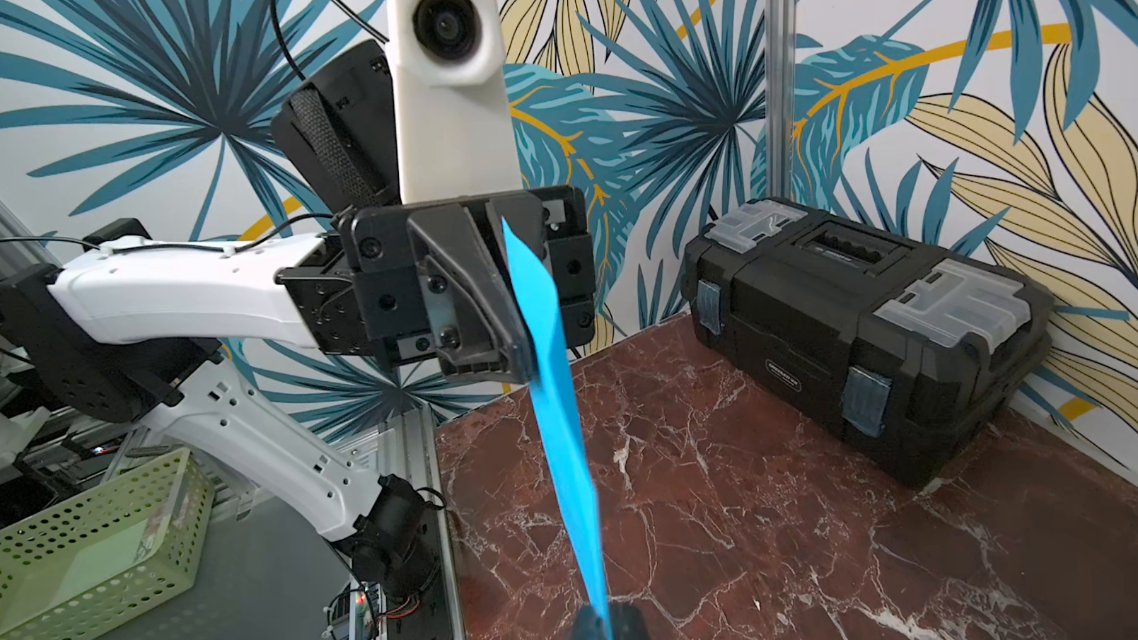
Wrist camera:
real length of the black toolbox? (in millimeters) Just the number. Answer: 407
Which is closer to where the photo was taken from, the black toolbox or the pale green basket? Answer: black toolbox
